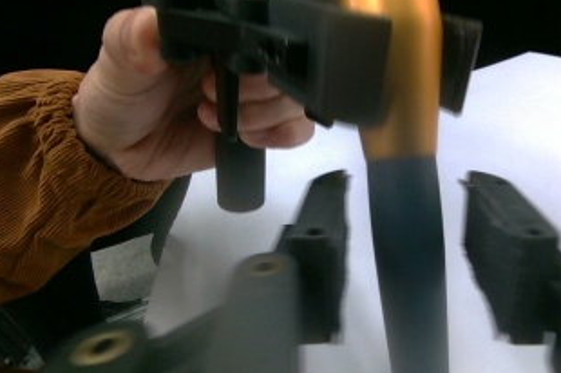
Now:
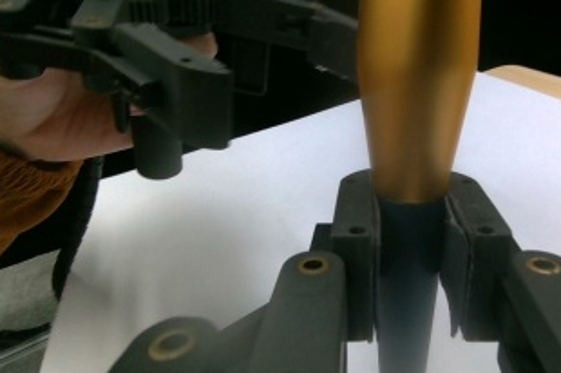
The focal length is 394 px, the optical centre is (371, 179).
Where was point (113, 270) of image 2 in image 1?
[204, 225]
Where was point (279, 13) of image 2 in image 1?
moved
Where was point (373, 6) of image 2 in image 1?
moved
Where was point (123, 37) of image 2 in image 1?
moved
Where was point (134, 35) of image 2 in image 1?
moved
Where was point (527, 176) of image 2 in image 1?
out of view
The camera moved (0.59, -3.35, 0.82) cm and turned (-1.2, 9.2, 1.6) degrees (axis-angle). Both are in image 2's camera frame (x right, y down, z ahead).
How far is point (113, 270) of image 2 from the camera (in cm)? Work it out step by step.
Same point in image 1: (204, 225)
Lens distortion: small
With the camera's turn undone = (204, 225) rotated by (1.2, -9.2, -1.6) degrees = (125, 226)
Parallax in y = 226 - 270 = -44 px
Pixels from centre = 226 - 179 = 47 px
Depth = (focal length * move down - pixels from centre * move ahead) / parallax = (394 * (-3.35) - 47 * 0.82) / (-44) = (-1319.9 - 38.54) / (-44) = -1358.44 / (-44) = 30.9 cm
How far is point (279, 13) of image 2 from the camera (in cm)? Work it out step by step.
Same point in image 1: it moved, so can't triangulate
Depth by eye: about 16.6 cm
